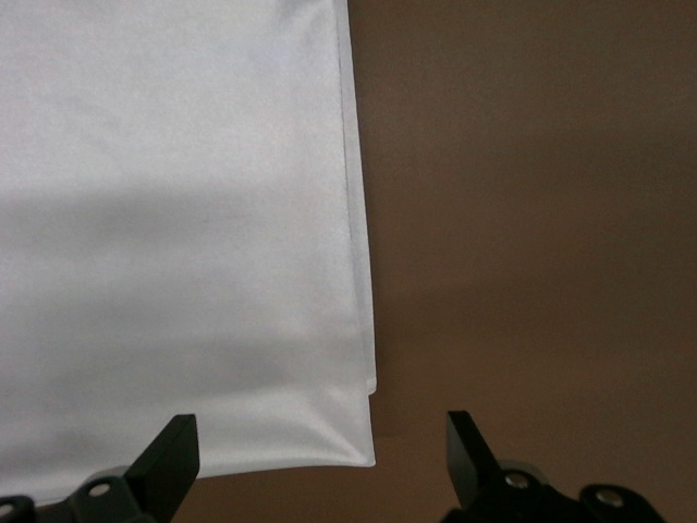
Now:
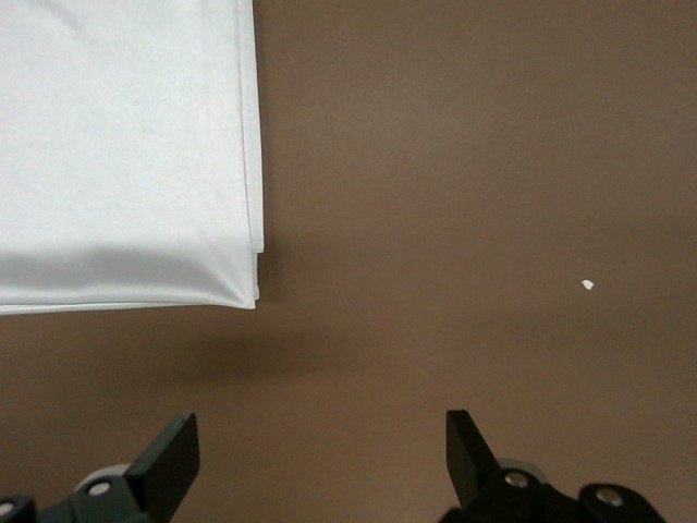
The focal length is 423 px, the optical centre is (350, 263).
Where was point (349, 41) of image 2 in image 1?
[474, 124]
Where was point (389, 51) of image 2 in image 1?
[523, 132]
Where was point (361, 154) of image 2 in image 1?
[488, 260]
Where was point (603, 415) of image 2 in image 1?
out of view
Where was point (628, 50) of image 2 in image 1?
out of view
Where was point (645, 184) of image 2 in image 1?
out of view
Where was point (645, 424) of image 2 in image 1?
out of view
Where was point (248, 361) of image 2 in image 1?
[357, 505]
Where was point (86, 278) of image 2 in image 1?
hidden
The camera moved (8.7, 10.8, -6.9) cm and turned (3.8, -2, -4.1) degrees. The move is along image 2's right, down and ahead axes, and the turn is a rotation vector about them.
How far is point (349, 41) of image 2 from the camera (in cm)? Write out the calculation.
Same point in image 1: (474, 124)
Lens distortion: small
With the camera's turn undone = (474, 124) rotated by (-3.8, 2, 4.1) degrees = (496, 163)
Shift in x = 496 - 349 = 147 px
Pixels from centre = 496 - 350 = 146 px
Depth = (focal length · move right - pixels from centre · move ahead) / shift = (423 · 8.7 - 146 · (-6.9)) / 147 = (3680.1 - (-1007.4)) / 147 = 4687.5 / 147 = 31.9 cm
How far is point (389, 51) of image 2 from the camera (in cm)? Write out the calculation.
Same point in image 1: (523, 132)
Lens distortion: small
With the camera's turn undone = (523, 132) rotated by (-3.8, 2, 4.1) degrees = (545, 173)
Shift in x = 545 - 389 = 156 px
Pixels from centre = 545 - 350 = 195 px
Depth = (focal length · move right - pixels from centre · move ahead) / shift = (423 · 8.7 - 195 · (-6.9)) / 156 = (3680.1 - (-1345.5)) / 156 = 5025.6 / 156 = 32.2 cm
